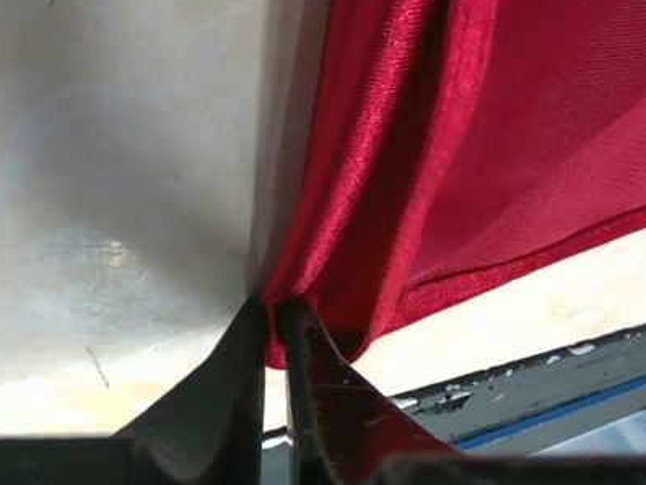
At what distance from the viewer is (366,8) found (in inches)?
3.65

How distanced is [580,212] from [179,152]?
0.112 metres

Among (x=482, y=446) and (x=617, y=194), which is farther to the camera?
(x=482, y=446)

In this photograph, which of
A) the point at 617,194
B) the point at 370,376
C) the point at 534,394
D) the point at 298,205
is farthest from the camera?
the point at 534,394

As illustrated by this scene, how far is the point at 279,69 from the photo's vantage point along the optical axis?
99 millimetres

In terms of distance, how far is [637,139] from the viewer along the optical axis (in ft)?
0.521

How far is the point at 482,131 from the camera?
131 millimetres

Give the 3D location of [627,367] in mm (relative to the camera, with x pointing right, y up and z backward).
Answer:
(147, -60, -353)

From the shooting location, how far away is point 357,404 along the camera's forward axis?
0.299ft

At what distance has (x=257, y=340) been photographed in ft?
0.395

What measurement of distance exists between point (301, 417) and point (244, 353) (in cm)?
2.5

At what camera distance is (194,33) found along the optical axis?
0.088m

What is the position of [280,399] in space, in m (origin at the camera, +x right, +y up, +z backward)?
(-0.006, -0.021, -0.093)

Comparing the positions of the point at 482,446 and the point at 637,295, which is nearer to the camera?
the point at 637,295

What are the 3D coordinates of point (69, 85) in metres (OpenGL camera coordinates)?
(-0.032, 0.020, -0.085)

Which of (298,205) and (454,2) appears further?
(298,205)

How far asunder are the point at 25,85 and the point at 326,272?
0.242ft

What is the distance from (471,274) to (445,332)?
41mm

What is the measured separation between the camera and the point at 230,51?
9.3cm

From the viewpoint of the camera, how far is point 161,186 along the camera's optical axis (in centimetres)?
10.7

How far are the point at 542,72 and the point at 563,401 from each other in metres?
0.258

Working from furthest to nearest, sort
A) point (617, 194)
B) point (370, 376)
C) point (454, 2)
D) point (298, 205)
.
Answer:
point (370, 376), point (617, 194), point (298, 205), point (454, 2)

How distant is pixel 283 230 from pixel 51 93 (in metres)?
0.056
